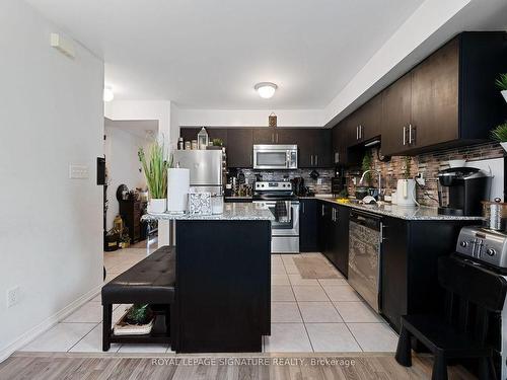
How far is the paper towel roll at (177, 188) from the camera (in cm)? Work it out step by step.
Edge pixels: (178, 167), (178, 213)
Physical size ≈ 30.1 cm
Size in the image = 213 - 167 = 46 px
Focal length ≈ 280 px
Distance from the camera = focal length × physical size / size in the image = 280 × 30.1 / 46 = 183.2 cm
